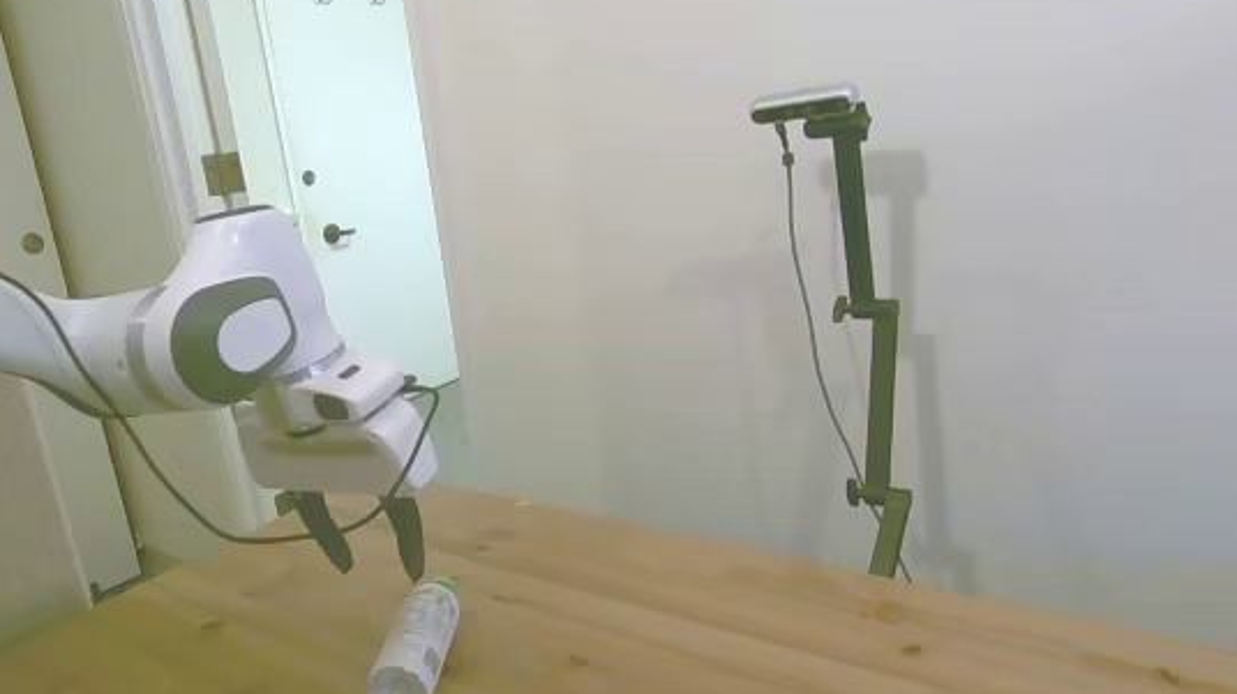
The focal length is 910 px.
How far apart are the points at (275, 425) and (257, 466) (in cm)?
10.5
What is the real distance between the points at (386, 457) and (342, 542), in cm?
16.3
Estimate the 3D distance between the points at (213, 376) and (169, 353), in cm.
3.3
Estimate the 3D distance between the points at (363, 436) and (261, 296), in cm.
14.8
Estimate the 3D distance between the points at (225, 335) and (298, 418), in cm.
12.1
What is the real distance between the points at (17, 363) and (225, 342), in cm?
14.7
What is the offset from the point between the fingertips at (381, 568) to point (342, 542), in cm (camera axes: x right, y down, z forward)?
-3.9, -2.1, 1.5
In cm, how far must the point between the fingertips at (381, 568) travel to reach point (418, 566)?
4.9
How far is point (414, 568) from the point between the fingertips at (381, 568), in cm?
5.0
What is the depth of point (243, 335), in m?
0.652
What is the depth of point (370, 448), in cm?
74.9
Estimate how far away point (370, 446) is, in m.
0.748
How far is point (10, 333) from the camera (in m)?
0.630
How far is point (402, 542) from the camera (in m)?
0.794
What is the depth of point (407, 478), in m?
0.737
